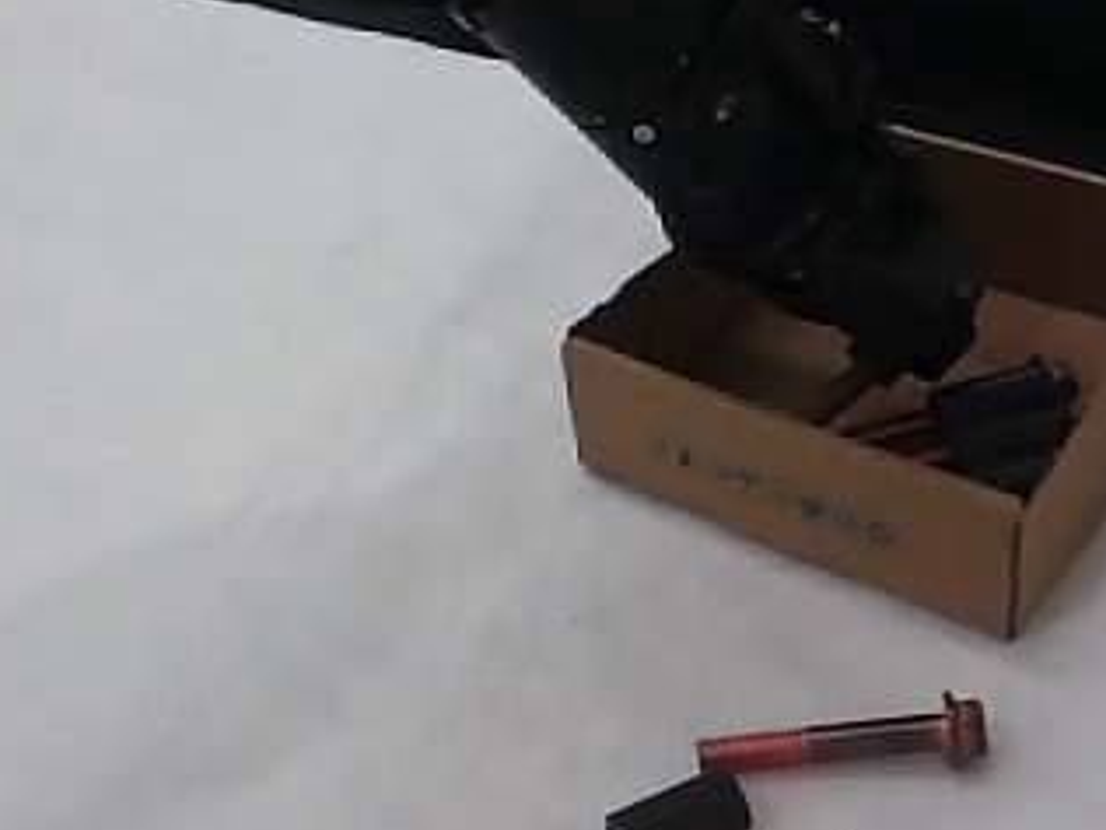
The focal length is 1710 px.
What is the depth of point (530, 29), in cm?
39.4
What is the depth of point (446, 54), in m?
0.750
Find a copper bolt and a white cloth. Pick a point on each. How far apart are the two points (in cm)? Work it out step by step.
Copper bolt: at (953, 733), depth ≈ 43.3 cm
White cloth: at (26, 562), depth ≈ 54.9 cm
Gap in the image plane ≈ 27.1 cm
Depth gap = 54.9 − 43.3 = 11.6 cm
Straight-line distance = √(gap in the image plane² + depth gap²) = √(27.1² + 11.6²) = 29.5 cm
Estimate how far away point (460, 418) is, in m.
0.571
